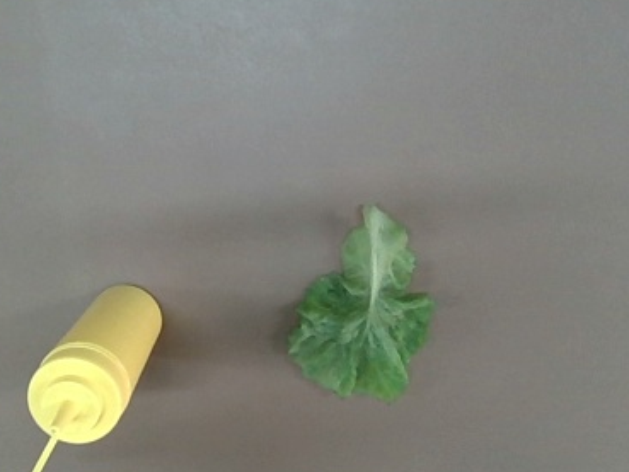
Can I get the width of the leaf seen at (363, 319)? 10.9 cm
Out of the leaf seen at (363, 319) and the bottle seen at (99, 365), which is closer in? the bottle
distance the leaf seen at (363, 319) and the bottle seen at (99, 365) 23.6 cm
